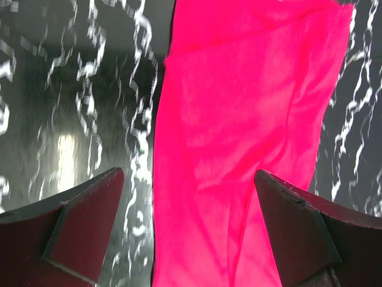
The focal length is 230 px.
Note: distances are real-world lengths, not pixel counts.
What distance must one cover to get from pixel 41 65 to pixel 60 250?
0.771 feet

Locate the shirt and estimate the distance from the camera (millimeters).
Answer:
[239, 119], 307 millimeters

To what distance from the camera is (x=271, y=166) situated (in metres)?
0.333

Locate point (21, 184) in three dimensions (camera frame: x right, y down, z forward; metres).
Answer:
(-0.192, 0.044, 0.259)

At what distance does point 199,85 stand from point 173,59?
44 mm

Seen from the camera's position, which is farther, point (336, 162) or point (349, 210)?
point (336, 162)

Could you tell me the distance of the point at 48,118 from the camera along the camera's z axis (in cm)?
25.5

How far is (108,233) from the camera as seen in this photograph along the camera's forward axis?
126 millimetres

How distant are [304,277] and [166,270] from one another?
27.5 cm

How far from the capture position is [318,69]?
316mm

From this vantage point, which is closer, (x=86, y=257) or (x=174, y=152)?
(x=86, y=257)

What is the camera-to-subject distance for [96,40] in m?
0.254

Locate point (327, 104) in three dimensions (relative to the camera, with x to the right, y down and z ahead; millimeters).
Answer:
(196, -60, 334)

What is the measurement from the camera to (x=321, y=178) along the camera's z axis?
37.3cm

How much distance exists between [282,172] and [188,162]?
143 mm

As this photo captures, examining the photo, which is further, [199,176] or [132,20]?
[199,176]

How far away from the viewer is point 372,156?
1.297 ft

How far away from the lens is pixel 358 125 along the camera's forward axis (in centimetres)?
37.4
